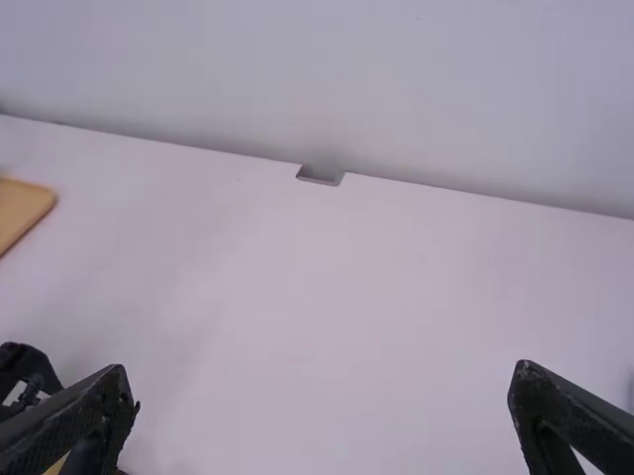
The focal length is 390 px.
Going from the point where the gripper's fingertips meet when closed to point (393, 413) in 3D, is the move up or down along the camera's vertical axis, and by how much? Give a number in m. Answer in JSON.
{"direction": "down", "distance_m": 0.113}

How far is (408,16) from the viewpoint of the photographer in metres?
0.387

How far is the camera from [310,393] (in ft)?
1.156

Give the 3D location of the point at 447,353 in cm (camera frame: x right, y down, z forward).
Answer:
(12.0, 10.4, 36.0)

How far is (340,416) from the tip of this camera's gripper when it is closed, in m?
0.269

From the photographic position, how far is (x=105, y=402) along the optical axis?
0.084m

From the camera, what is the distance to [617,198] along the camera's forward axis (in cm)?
43.8

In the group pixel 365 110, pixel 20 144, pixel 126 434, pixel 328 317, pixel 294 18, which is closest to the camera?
pixel 126 434

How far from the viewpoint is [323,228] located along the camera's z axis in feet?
1.567

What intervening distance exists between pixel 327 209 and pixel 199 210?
174mm

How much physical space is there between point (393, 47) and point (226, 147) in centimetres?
32.1

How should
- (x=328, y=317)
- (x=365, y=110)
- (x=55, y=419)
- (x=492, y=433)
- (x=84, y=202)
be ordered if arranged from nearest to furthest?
(x=55, y=419), (x=492, y=433), (x=328, y=317), (x=365, y=110), (x=84, y=202)

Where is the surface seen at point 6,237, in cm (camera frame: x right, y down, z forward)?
(-42.0, -0.6, 51.8)

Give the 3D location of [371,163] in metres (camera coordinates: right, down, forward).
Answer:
(0.075, -0.109, 0.542)

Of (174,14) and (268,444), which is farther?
(174,14)

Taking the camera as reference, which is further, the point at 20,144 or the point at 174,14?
the point at 20,144

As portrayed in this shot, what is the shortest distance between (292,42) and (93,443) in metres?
0.466

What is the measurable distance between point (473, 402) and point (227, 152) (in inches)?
18.61

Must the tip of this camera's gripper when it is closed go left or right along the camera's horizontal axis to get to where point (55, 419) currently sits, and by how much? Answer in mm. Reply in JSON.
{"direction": "left", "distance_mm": 48}

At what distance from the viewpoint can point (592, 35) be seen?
13.27 inches

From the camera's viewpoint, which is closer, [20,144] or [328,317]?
[328,317]

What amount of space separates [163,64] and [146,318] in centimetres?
36.2

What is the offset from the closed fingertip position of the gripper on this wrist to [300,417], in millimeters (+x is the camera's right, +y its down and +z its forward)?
(-16, 119, 246)

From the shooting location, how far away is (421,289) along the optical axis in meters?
0.406

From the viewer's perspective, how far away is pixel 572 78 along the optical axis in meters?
0.367

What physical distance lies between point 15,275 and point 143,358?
23.9 cm

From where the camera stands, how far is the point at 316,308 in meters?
0.408
